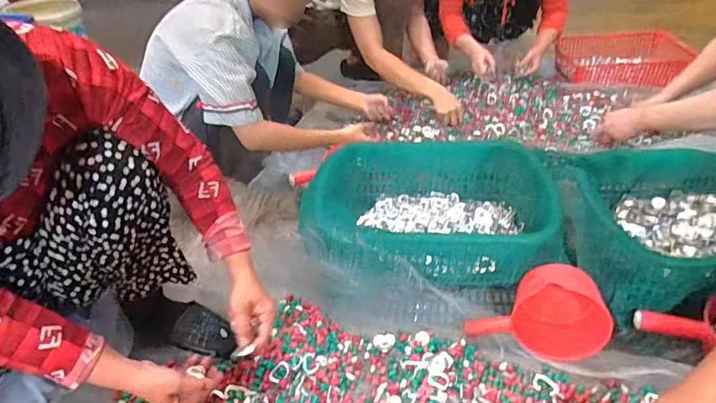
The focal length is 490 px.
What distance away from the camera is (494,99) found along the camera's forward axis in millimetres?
1598

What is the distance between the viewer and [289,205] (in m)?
1.25

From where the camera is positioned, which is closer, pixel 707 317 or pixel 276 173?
pixel 707 317

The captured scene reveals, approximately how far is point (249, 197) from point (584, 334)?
873 millimetres

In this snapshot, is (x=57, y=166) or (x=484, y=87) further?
(x=484, y=87)

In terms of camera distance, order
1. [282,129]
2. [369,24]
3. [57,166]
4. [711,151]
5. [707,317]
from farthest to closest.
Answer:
[369,24] > [282,129] > [711,151] > [707,317] > [57,166]

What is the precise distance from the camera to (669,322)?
779mm

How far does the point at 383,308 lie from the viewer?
3.010ft

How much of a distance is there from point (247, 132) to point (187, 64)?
0.814ft

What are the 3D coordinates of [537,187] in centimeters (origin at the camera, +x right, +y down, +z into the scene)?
(38.3, -3.0, 103.7)

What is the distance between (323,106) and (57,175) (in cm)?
109.6

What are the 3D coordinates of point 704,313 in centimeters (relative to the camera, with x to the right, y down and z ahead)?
(56.4, 18.1, 79.3)

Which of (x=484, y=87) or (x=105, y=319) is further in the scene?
(x=484, y=87)

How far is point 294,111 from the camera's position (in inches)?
76.50

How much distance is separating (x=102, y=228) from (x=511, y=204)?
83.0 centimetres

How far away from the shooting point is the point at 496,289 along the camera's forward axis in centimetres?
95.7

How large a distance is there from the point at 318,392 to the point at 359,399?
0.07m

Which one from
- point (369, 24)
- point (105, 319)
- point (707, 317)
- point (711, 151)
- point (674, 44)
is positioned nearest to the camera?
point (707, 317)

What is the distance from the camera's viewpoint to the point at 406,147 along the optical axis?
118.3cm

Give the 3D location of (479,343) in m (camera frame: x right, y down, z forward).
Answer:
(0.214, 0.250, 0.859)

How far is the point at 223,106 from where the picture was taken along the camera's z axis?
1223 mm

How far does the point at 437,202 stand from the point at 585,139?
56.8 centimetres

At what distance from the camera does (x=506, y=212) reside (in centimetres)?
109.4
